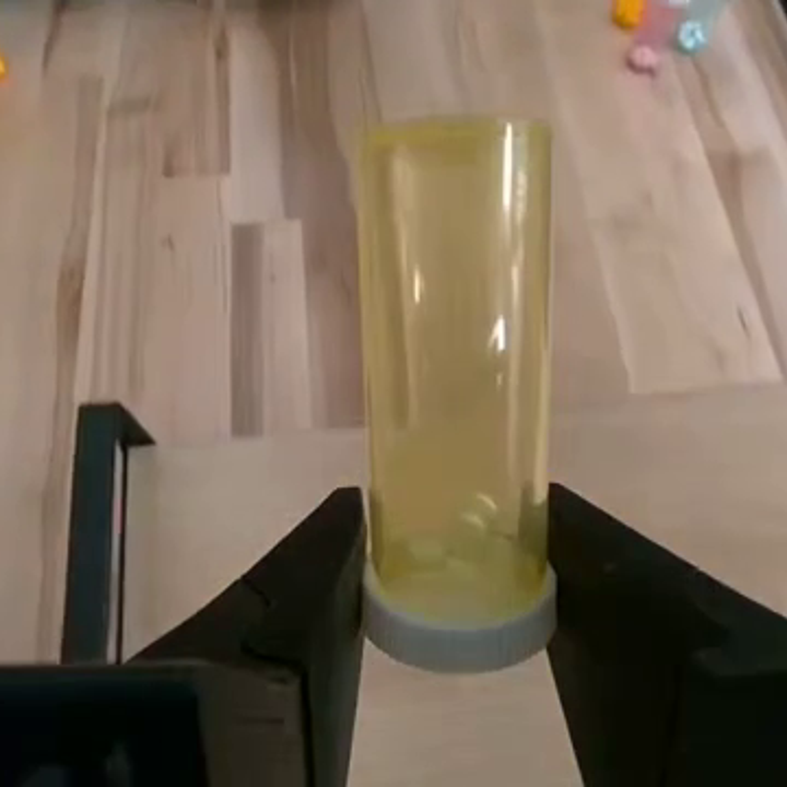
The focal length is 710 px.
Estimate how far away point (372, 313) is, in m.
0.09
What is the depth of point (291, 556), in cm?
7.9
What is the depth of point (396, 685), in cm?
19.8
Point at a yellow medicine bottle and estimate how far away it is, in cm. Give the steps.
Location: (457, 381)
Edge pixels: (452, 116), (461, 671)
Apparent size = sqrt((461 - 452)^2 + (671 - 116)^2) = 555 px
True size ≈ 6.8 cm
Distance from the camera = focal length * true size / apparent size = 710 * 6.8 / 555 = 8.7 cm
